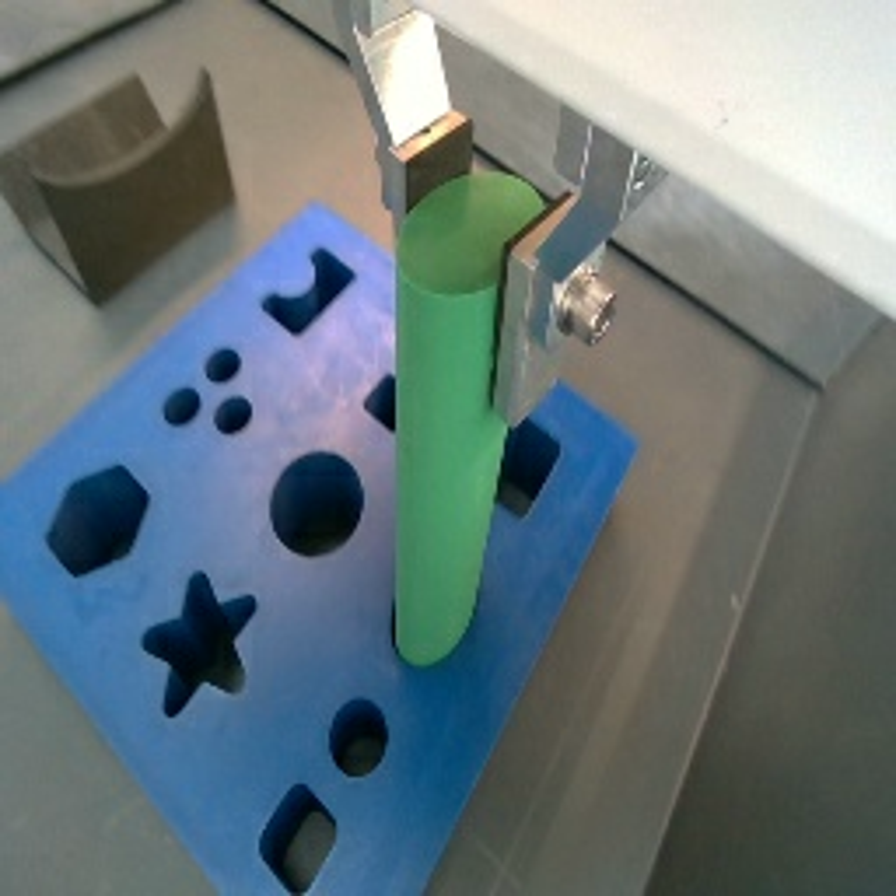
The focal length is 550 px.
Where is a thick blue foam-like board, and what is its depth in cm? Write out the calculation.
Location: (138, 544)
Opposite edges: (85, 410), (501, 719)
Size in the image = sqrt((501 - 85)^2 + (719 - 410)^2) = 518 px
True size: about 23.1 cm
Depth = focal length * true size / size in the image = 550 * 23.1 / 518 = 24.5 cm
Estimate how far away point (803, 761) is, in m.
0.22
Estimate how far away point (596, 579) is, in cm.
30.8
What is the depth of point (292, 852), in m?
0.24
